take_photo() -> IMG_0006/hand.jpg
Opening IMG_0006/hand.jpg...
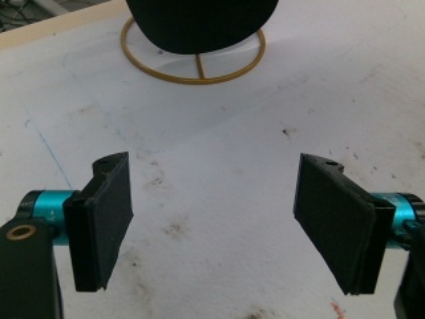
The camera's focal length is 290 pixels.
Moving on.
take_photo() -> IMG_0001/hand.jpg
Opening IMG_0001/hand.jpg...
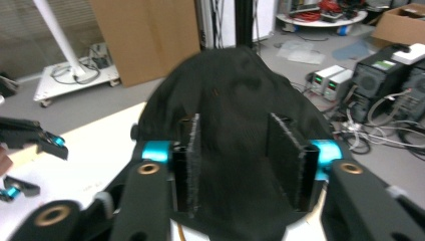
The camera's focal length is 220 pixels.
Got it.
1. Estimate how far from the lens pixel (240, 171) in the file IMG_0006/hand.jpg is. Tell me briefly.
Roughly 21.6 cm.
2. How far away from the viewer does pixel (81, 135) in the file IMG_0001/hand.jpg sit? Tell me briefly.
Roughly 51.3 cm from the viewpoint.
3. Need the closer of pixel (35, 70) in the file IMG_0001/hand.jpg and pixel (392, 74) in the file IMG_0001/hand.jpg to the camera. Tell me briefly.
Pixel (392, 74) in the file IMG_0001/hand.jpg is closer.
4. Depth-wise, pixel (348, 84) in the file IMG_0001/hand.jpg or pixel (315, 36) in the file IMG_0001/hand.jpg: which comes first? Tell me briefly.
Pixel (348, 84) in the file IMG_0001/hand.jpg, I think.
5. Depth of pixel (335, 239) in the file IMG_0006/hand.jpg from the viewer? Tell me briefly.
Around 8.5 cm.
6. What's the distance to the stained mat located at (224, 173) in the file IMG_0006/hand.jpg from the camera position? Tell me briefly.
21.3 cm.
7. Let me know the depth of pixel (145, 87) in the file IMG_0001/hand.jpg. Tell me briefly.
179.0 cm.
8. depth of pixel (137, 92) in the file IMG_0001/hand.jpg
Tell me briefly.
That's 175.8 cm.
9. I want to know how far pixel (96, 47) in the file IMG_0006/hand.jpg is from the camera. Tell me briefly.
28.5 cm.
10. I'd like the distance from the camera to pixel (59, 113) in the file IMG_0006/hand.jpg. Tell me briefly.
22.7 cm from the camera.
